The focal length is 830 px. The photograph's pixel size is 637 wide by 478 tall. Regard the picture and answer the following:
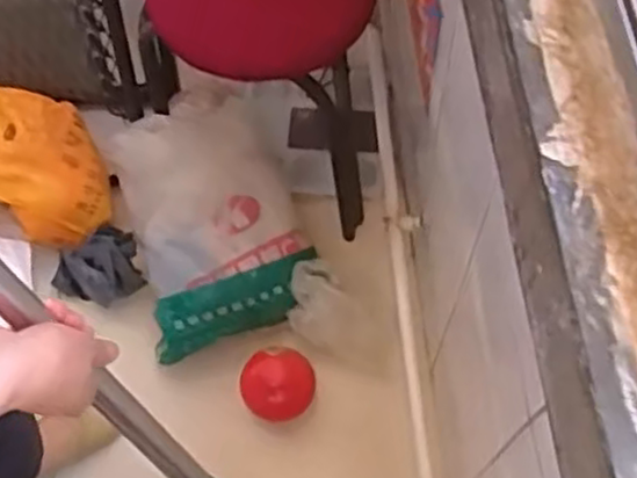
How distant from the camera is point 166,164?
4.066ft

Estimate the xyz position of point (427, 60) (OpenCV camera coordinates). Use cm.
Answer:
(13.8, -22.6, 104.3)

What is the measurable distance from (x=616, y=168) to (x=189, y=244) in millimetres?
991

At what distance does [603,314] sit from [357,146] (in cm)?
116.2

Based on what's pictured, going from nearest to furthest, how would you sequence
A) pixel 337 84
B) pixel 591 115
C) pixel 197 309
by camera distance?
pixel 591 115 → pixel 337 84 → pixel 197 309

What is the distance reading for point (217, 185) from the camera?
1.230m

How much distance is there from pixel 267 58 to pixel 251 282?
354 millimetres

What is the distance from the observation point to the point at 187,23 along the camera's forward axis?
3.450ft

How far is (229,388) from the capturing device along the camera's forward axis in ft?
4.230

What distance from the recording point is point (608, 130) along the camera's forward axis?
299 millimetres

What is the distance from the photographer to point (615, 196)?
0.290m

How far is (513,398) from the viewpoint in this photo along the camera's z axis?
3.850 ft

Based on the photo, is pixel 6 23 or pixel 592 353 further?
pixel 6 23

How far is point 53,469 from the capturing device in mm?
1240

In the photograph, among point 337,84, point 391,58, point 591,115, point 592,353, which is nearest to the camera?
point 592,353

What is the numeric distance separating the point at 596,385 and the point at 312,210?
1.149m

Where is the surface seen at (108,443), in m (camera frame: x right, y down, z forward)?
(-0.325, 0.317, 1.284)

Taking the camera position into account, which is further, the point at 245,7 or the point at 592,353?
the point at 245,7

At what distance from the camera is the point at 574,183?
0.295 meters

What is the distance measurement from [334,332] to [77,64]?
57.5 cm

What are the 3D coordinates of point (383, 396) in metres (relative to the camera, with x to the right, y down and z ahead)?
(0.100, 0.243, 1.273)

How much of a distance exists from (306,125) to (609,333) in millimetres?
1189

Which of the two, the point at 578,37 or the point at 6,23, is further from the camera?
the point at 6,23
